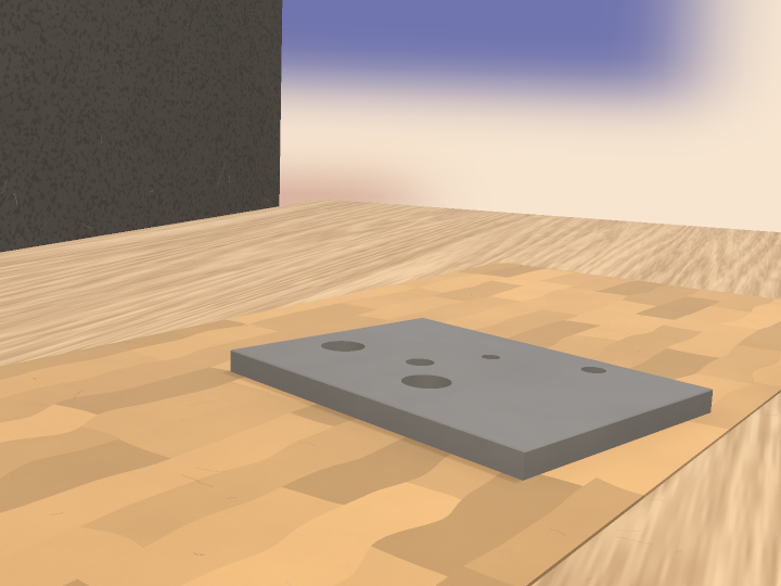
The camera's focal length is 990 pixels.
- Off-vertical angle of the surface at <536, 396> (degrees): 90
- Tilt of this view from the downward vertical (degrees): 79
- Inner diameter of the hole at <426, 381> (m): 0.021
